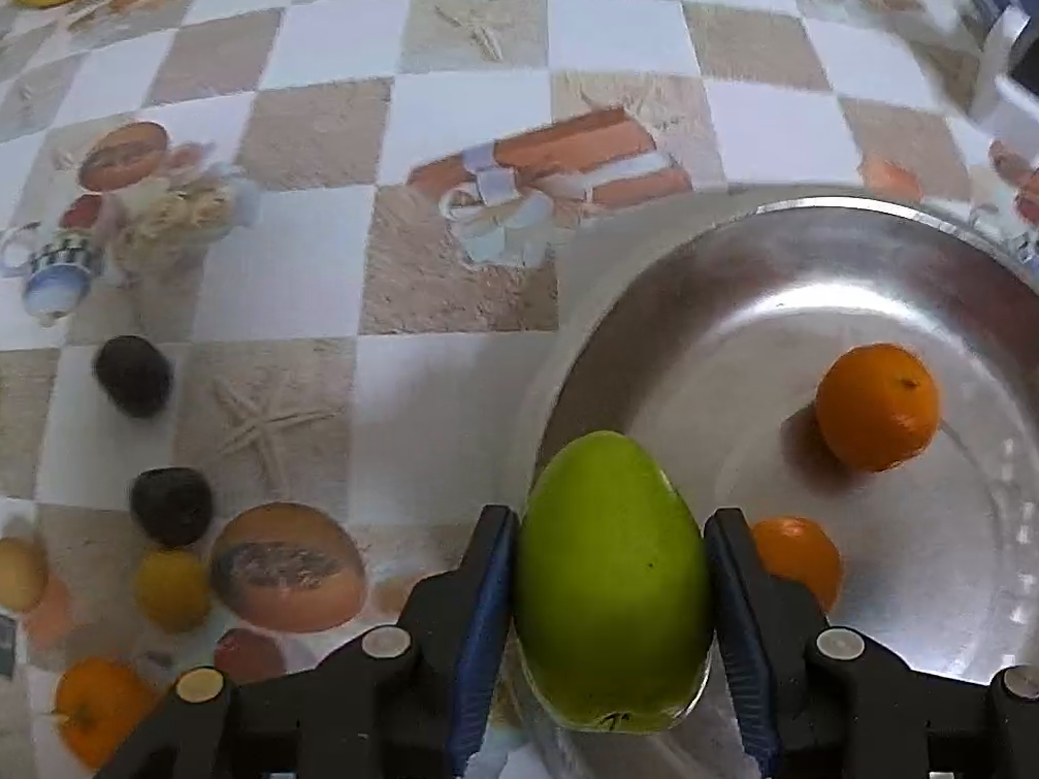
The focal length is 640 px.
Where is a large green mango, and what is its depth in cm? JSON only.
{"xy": [612, 585], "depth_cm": 9.7}
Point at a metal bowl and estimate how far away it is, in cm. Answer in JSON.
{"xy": [1038, 312], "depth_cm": 20.2}
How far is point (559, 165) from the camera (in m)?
0.233
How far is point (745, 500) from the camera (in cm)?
19.0
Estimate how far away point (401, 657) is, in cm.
7.3
